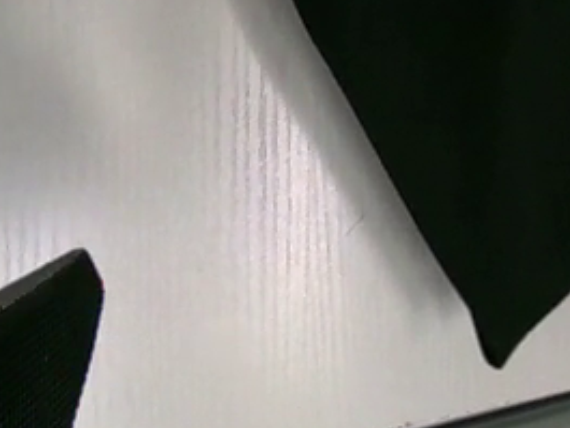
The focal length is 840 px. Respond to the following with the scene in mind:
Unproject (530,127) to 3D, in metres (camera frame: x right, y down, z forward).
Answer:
(0.093, -0.033, 0.311)

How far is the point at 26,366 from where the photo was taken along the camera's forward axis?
0.404 ft

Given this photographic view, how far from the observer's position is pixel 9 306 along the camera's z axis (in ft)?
0.391

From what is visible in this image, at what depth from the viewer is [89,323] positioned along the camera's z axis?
0.496ft

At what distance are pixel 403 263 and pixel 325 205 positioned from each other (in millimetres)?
41

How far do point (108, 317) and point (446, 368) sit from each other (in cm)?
13.7

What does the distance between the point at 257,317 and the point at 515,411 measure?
13.0 centimetres

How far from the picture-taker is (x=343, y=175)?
0.301 meters

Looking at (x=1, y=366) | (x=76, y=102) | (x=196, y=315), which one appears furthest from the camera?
(x=196, y=315)

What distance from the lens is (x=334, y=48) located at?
0.900ft

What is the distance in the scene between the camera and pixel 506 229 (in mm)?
319

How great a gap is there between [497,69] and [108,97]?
0.137 m

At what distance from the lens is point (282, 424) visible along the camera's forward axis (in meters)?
0.316

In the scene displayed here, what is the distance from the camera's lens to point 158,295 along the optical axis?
0.940 feet

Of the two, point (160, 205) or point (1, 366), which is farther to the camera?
point (160, 205)

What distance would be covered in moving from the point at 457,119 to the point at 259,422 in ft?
0.431

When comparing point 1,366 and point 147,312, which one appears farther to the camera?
point 147,312

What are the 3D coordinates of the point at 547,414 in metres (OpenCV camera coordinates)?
(0.115, 0.087, 0.363)

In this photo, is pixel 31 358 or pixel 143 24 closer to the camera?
pixel 31 358

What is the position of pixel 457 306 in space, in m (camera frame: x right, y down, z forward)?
(0.069, 0.037, 0.332)

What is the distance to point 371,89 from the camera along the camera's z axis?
0.282m

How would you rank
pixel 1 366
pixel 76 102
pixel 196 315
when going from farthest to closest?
pixel 196 315, pixel 76 102, pixel 1 366
